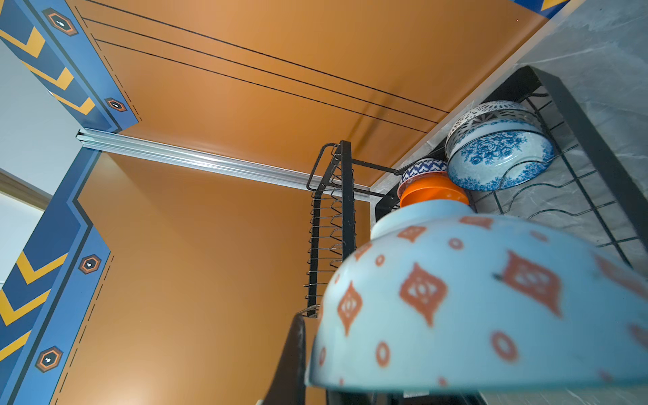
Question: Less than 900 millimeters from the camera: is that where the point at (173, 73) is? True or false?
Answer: True

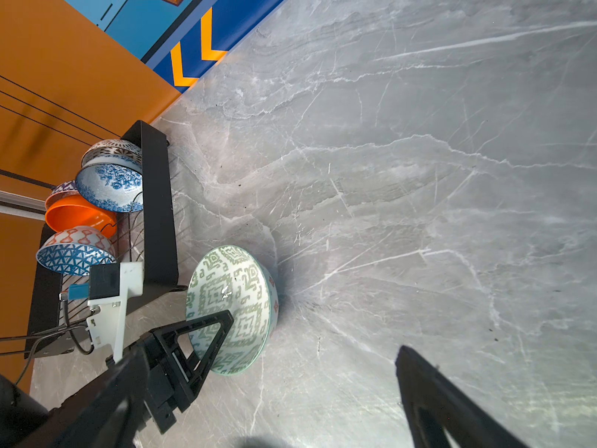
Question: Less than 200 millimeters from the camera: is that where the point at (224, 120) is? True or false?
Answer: False

